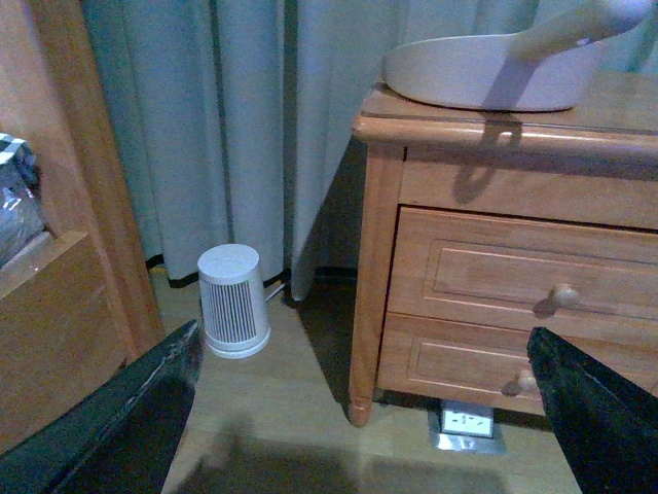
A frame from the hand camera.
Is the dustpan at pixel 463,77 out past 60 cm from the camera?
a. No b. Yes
a. No
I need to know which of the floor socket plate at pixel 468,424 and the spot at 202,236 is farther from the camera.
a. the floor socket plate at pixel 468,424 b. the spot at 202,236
b. the spot at 202,236
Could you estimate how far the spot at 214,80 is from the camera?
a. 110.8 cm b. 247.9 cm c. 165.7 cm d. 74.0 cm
d. 74.0 cm
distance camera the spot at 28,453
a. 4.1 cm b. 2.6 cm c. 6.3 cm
c. 6.3 cm
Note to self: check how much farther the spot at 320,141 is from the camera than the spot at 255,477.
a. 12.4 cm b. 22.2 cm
a. 12.4 cm
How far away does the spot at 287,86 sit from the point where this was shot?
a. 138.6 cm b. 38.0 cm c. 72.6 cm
c. 72.6 cm
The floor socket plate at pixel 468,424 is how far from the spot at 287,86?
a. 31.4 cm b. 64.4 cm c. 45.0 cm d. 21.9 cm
b. 64.4 cm
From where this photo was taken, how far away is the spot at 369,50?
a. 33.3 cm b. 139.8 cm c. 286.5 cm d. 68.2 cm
d. 68.2 cm
